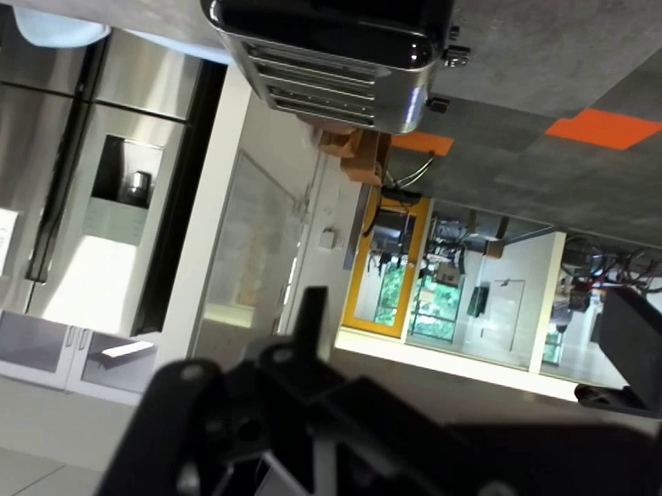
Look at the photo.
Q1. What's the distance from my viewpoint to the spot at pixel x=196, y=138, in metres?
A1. Around 2.371 metres.

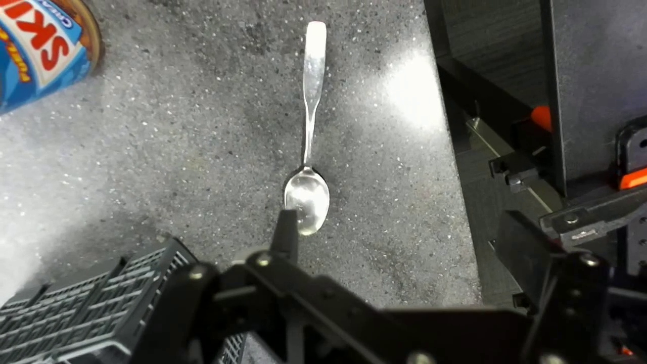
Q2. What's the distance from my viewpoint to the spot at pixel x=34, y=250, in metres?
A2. Around 0.364 metres.

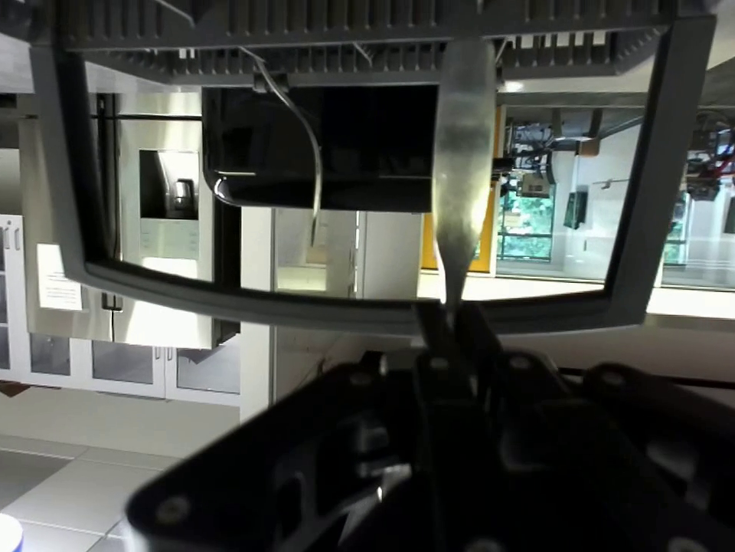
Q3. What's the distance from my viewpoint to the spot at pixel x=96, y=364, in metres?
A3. Around 2.953 metres.

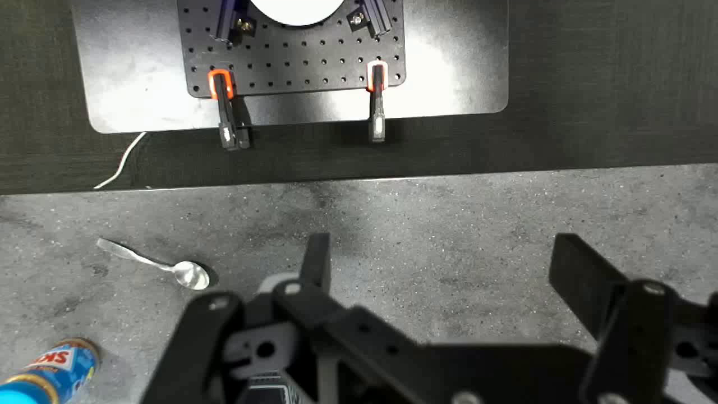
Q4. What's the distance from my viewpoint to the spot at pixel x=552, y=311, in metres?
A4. Around 0.695 metres.

